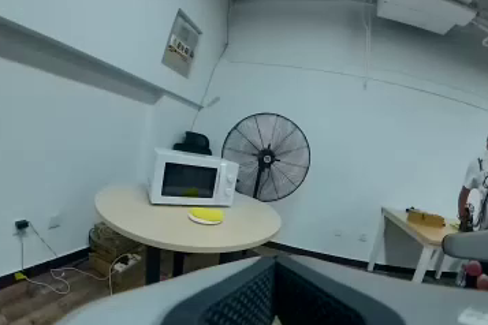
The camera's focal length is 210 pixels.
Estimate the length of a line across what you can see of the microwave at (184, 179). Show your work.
True size ≈ 42.6 cm
Opposite edges: (152, 175), (234, 187)
Size in the image = √((234 − 152)² + (187 − 175)²) = 83 px
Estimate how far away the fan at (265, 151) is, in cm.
189.0
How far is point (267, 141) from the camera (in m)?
1.80
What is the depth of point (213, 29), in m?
2.18
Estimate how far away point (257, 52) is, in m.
2.36
